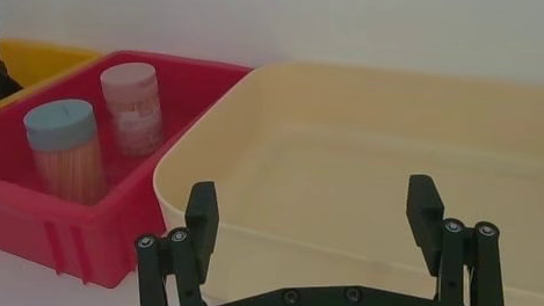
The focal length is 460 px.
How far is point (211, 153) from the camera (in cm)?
36.9
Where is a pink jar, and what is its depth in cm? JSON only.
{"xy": [128, 82], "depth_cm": 40.6}
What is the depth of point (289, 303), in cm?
11.1
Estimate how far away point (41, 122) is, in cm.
33.8
